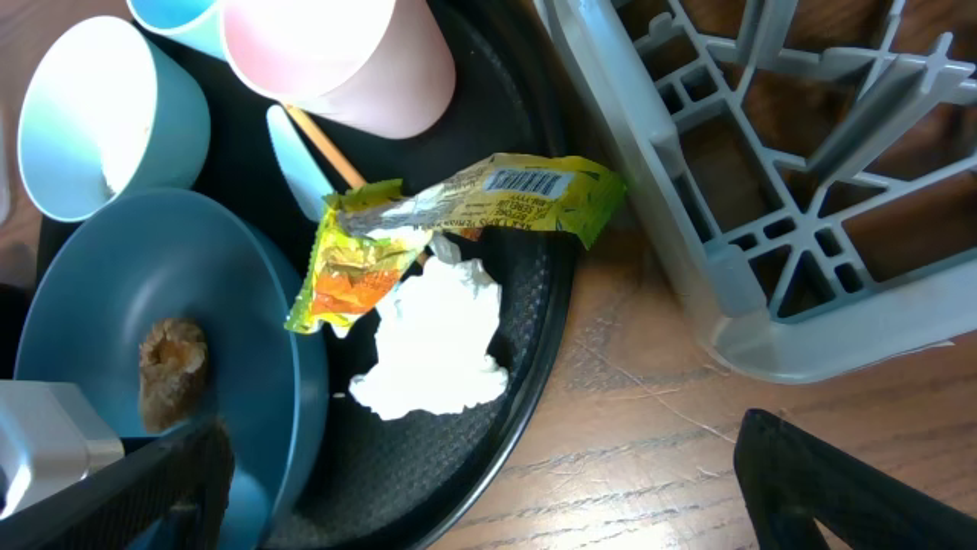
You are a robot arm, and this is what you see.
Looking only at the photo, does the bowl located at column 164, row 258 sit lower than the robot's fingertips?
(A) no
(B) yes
A
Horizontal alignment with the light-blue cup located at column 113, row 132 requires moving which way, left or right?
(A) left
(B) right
A
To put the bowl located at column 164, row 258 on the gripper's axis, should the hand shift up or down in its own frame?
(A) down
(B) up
A
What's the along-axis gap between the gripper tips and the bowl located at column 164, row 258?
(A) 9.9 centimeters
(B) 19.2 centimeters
B
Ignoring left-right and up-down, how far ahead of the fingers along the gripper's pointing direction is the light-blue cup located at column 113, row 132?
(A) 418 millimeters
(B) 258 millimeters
B
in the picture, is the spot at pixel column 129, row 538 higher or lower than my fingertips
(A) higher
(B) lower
B
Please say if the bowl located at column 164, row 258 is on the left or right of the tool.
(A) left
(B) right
A
